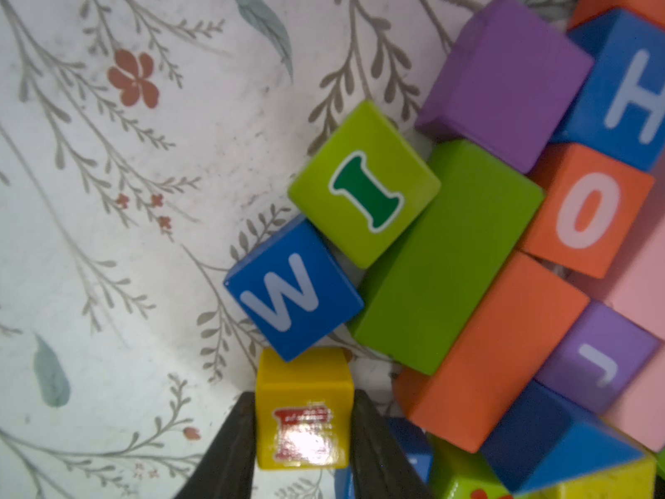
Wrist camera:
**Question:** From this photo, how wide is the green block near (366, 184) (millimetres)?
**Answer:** Something like 28mm.

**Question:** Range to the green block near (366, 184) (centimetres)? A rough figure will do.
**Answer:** About 7cm from the camera.

